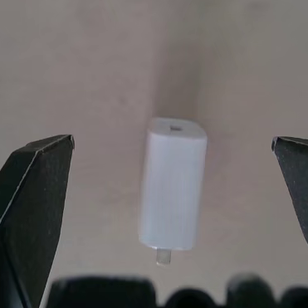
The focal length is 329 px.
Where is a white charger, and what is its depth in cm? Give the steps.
Location: (174, 183)
Edge pixels: (141, 188), (200, 195)
Apparent size = √((200 - 141)² + (195 - 188)²) = 59 px
Real size ≈ 2.3 cm
Depth = focal length × real size / apparent size = 329 × 2.3 / 59 = 12.8 cm
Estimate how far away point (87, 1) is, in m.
0.15
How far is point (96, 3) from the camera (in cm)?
14.8
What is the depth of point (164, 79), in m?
0.15
